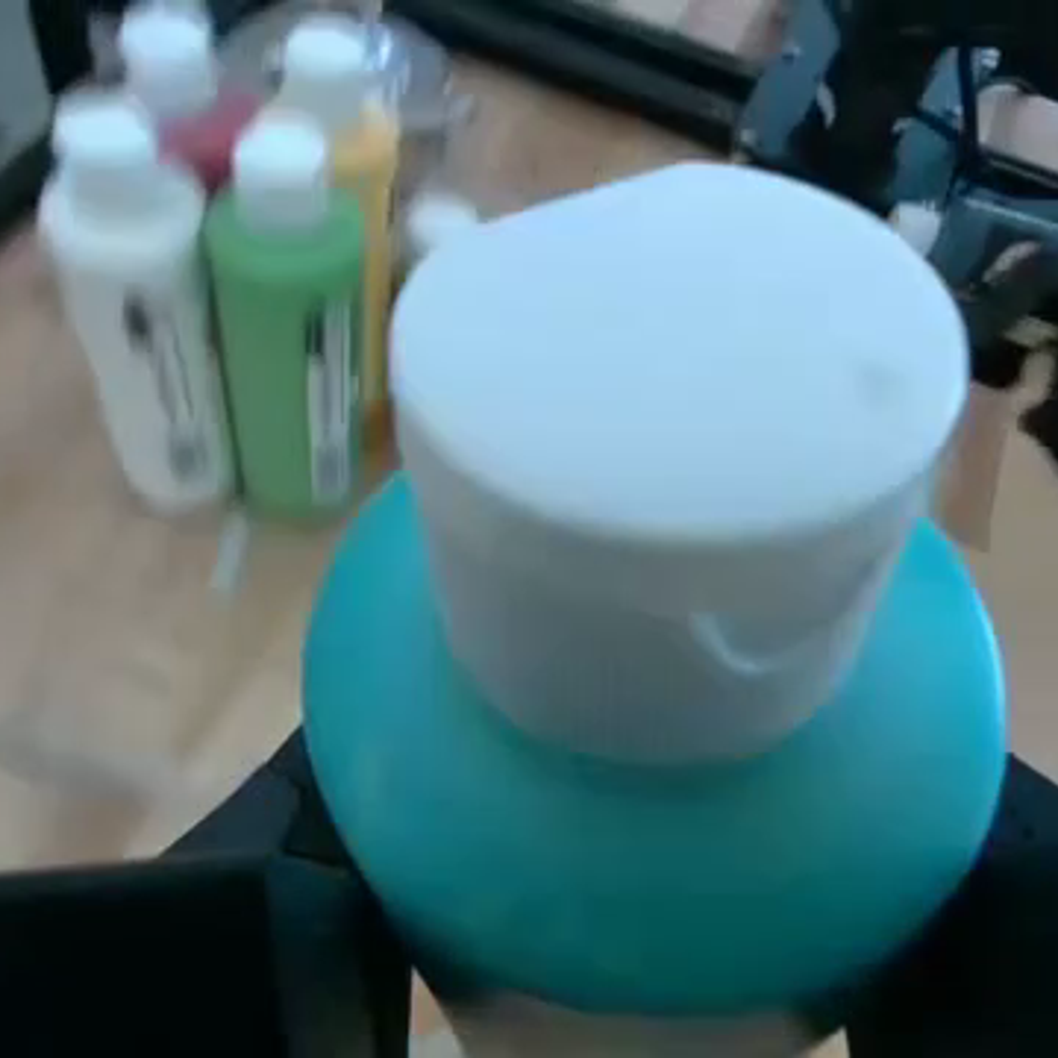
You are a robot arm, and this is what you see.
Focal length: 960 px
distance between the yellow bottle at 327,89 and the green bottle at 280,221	51 millimeters.
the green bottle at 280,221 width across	45 millimeters.
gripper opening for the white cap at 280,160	27 millimeters.
